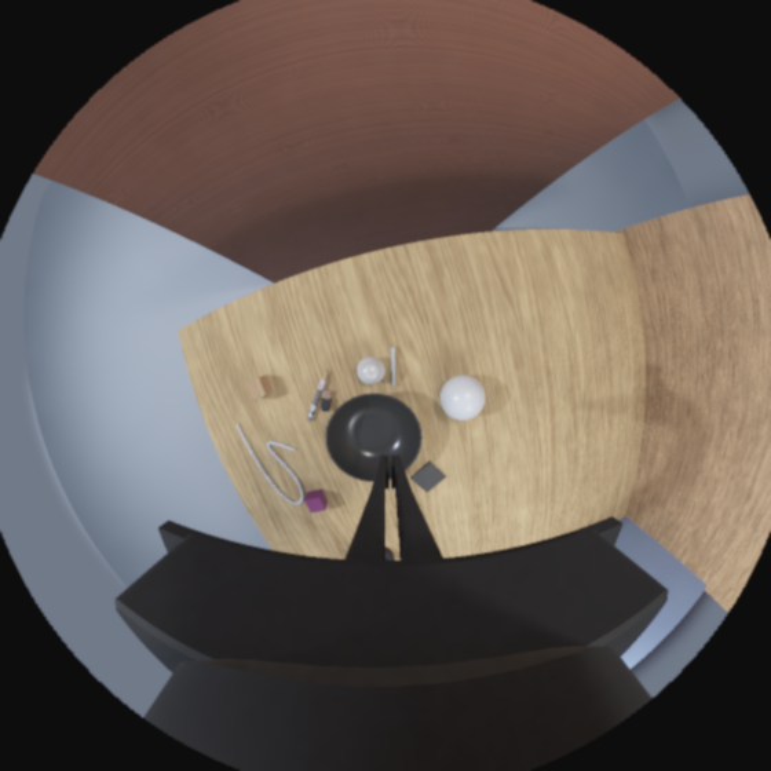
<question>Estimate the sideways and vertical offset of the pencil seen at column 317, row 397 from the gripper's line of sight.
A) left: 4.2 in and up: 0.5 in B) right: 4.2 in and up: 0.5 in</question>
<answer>A</answer>
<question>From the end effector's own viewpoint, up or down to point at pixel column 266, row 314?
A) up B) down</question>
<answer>A</answer>
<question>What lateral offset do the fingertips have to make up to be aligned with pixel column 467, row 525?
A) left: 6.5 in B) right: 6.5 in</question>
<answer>B</answer>
